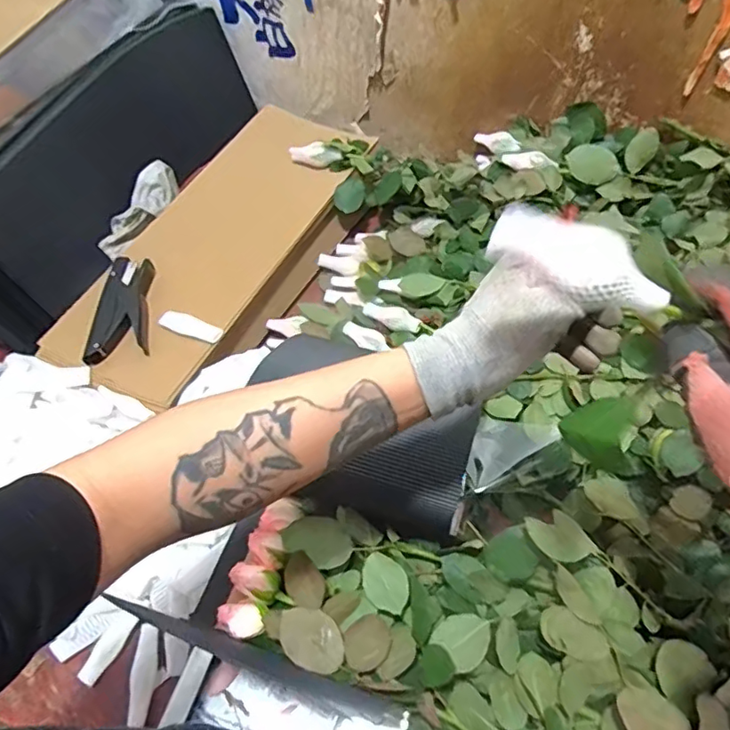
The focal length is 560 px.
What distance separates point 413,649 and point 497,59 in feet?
2.53

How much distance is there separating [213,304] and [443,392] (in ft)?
1.51

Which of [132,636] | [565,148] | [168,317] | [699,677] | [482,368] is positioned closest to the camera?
[482,368]

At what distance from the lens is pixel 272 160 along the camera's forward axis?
0.87 metres

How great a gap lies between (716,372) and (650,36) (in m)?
0.65

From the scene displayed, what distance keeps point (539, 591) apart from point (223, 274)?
1.682 feet

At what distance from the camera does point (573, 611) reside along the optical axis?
0.46 metres

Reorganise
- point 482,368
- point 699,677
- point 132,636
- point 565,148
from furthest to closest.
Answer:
point 565,148 > point 132,636 > point 699,677 > point 482,368

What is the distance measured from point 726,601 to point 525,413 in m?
0.25

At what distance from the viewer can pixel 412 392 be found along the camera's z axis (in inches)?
13.09

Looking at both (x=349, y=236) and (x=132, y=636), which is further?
(x=349, y=236)

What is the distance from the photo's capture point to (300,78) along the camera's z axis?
0.94 m

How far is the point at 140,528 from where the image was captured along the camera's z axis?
318 mm

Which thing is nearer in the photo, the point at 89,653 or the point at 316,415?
the point at 316,415

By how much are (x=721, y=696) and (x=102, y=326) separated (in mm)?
732

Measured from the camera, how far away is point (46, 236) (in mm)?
892

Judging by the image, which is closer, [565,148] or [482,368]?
[482,368]

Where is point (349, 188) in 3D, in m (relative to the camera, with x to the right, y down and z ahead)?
(-0.023, -0.260, 0.829)

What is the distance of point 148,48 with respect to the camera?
86.8cm

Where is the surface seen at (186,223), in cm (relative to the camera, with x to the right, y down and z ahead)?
(-24.3, -19.2, 76.2)

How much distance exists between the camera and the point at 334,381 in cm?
33.6

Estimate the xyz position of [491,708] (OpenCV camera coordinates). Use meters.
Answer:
(0.105, 0.286, 0.469)

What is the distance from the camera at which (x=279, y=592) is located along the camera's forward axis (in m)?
0.52
